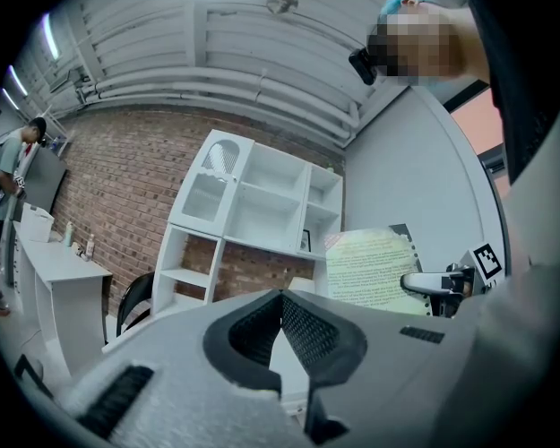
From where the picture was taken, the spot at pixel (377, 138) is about 102.2 centimetres away.
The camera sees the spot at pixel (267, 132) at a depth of 122.9 centimetres.
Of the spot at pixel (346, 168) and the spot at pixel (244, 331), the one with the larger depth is the spot at pixel (346, 168).
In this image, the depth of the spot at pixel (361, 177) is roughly 118.4 centimetres.
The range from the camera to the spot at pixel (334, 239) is 25.8 centimetres.
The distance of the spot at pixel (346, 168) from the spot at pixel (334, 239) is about 151.6 centimetres.
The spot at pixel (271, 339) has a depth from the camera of 8.6 centimetres.
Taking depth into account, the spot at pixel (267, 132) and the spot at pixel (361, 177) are 105.2 centimetres apart.
